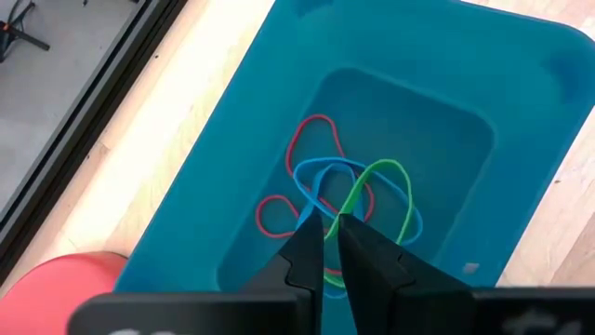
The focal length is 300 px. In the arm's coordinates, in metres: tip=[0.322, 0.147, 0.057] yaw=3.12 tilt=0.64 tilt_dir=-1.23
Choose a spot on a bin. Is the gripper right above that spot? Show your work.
Bin: pixel (521, 121)
Going straight down, the gripper lands at: (347, 231)
Error right in the picture ≈ 0.086 m
Error up in the picture ≈ 0.048 m
Picture right, in the arm's axes = (cos(yaw), sin(yaw)) = (cos(3.12), sin(3.12)) = (-1.000, 0.022)
Picture up, in the arm's axes = (-sin(yaw), cos(yaw)) = (-0.022, -1.000)
Move = error right × picture right + error up × picture up = 0.086 × (-1.000, 0.022) + 0.048 × (-0.022, -1.000) = (-0.087, -0.046) m
New position = tip + move = (0.322, 0.147) + (-0.087, -0.046) = (0.235, 0.101) m
Distance to move = √((-0.087)² + (-0.046)²) = 0.098 m
Lined up (within 0.02 m)? 0.098 ≥ 0.02, so no
